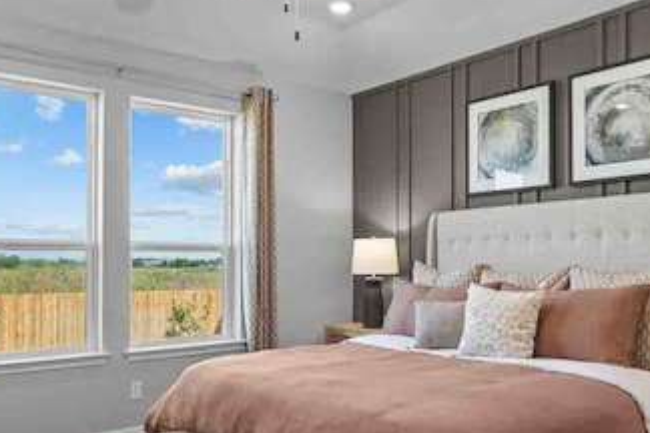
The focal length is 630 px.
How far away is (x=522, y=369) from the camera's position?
2657mm

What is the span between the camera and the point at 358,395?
225 cm

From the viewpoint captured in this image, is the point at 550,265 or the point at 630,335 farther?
the point at 550,265

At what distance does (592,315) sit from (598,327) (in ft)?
0.22

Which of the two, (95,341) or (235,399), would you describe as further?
(95,341)

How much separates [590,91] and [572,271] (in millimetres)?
1135

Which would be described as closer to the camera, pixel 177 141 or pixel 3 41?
pixel 3 41

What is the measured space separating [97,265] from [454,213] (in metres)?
2.49

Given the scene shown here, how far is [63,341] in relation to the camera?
408 centimetres

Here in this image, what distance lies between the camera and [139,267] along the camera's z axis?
442 centimetres

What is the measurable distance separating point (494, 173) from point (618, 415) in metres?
2.36

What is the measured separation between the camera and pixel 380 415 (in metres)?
2.01

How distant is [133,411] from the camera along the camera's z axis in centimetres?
419

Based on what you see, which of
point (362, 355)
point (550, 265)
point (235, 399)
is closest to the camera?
point (235, 399)

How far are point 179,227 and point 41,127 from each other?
1134 mm

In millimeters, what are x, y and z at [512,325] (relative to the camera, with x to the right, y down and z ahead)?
(920, 542, 3029)

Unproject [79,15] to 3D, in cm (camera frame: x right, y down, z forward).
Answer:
(-152, -124, 400)

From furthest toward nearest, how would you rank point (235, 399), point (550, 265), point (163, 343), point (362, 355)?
point (163, 343) → point (550, 265) → point (362, 355) → point (235, 399)

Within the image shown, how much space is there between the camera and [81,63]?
4.10m

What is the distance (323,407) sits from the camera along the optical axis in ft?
7.18

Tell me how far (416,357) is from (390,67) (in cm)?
271

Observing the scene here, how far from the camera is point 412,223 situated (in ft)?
16.2

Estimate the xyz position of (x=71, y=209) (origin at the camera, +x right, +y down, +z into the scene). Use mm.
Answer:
(-1679, -35, 4160)
